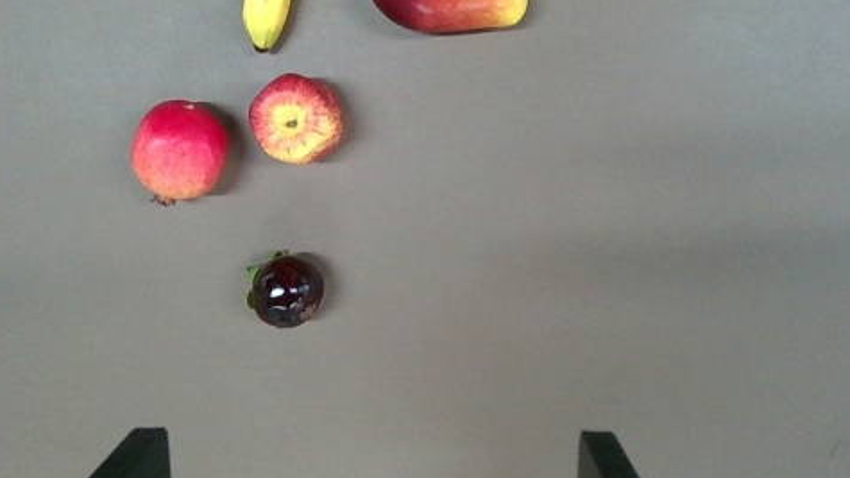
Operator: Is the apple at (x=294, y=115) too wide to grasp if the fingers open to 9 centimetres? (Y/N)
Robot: N
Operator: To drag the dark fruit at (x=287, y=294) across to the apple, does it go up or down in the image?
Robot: Up
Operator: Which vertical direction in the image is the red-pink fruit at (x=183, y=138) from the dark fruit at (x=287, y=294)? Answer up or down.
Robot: Up
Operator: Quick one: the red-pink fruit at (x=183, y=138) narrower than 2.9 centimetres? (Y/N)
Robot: N
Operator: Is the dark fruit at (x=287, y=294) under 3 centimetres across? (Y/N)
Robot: N
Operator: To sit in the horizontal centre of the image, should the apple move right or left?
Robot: Right
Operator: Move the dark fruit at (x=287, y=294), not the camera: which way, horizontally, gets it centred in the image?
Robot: Right
